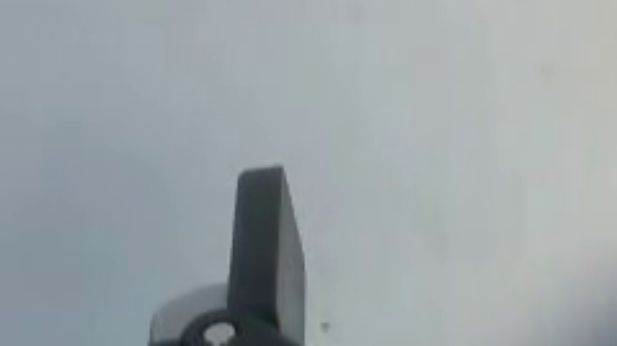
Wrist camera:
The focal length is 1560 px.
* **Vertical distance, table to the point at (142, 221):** 0 mm.
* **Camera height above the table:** 354 mm.
